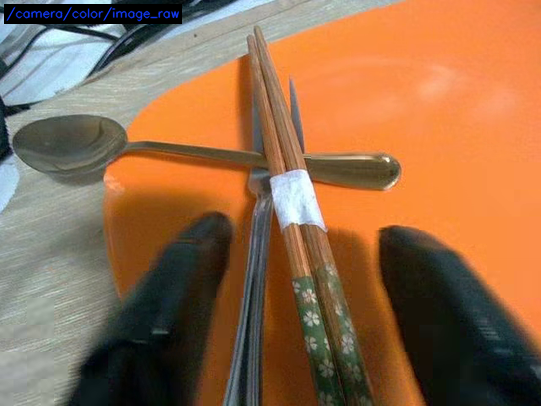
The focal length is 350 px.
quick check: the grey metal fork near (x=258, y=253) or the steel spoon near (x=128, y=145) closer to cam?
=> grey metal fork
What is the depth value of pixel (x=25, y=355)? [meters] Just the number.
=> 0.136
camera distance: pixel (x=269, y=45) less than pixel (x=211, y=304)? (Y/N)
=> N
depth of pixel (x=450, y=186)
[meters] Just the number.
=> 0.128
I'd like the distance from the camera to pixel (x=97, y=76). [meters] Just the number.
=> 0.263
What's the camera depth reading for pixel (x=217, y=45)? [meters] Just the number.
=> 0.255
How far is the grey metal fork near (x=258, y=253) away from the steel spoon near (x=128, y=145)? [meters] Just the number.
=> 0.100
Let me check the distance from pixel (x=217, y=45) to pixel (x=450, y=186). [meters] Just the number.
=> 0.202
